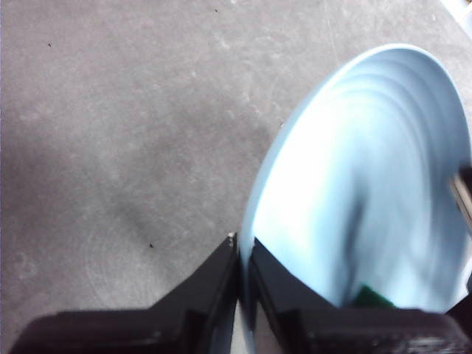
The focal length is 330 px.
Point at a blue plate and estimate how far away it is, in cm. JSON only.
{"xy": [351, 206], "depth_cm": 18.8}
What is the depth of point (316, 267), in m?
0.175
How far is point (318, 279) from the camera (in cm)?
17.5
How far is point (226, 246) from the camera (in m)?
0.117
